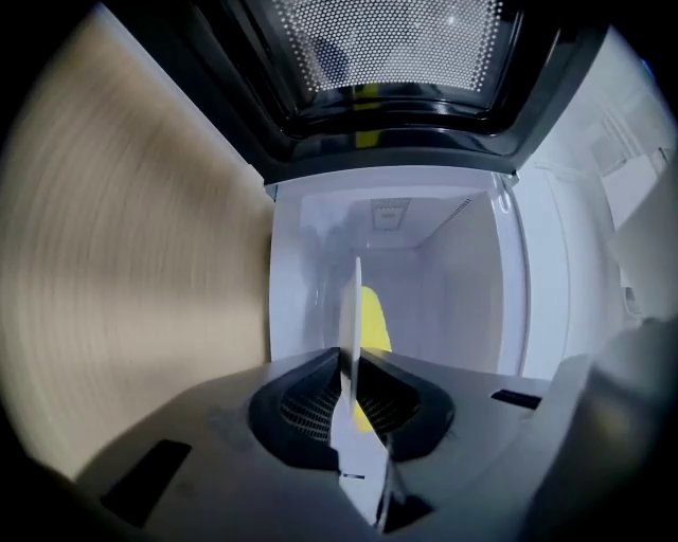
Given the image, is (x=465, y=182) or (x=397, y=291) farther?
(x=397, y=291)

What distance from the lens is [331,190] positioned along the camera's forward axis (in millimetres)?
128

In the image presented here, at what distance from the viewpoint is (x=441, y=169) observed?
0.10 m

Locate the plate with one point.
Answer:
(350, 318)

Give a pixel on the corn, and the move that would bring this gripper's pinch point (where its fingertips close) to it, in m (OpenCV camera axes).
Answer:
[373,323], offset (0.020, -0.008, 0.021)

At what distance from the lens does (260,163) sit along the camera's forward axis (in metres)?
0.11

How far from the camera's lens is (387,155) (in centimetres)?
9.8

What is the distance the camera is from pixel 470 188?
10.2cm

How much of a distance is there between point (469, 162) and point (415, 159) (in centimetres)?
4.4

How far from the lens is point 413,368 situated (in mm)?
68

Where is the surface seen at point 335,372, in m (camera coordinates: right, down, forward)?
(-0.004, 0.064, 0.089)

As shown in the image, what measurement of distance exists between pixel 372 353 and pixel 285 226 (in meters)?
0.12

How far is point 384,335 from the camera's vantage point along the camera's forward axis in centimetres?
12.8

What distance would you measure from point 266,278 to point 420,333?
33.5 centimetres

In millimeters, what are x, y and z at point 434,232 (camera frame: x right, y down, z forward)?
(160, -64, 246)

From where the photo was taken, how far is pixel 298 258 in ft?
0.43

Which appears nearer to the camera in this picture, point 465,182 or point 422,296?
point 465,182

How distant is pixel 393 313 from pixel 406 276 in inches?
3.40
